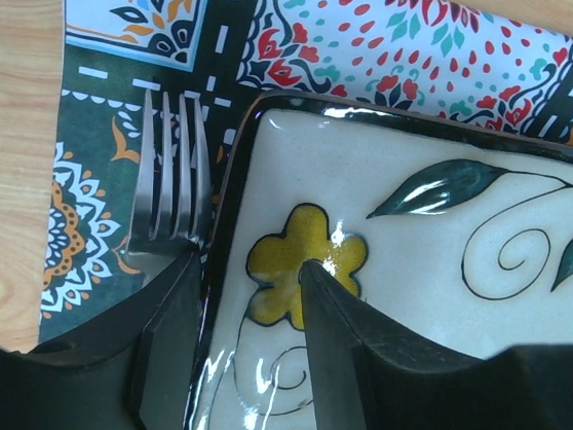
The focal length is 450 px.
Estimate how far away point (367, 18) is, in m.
0.131
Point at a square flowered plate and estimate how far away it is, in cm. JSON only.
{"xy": [498, 235], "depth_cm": 15.6}
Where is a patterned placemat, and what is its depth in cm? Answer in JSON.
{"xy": [217, 31], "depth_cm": 13.1}
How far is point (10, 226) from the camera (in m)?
0.152
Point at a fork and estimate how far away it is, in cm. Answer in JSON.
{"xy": [172, 216], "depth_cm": 14.0}
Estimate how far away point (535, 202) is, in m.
0.152
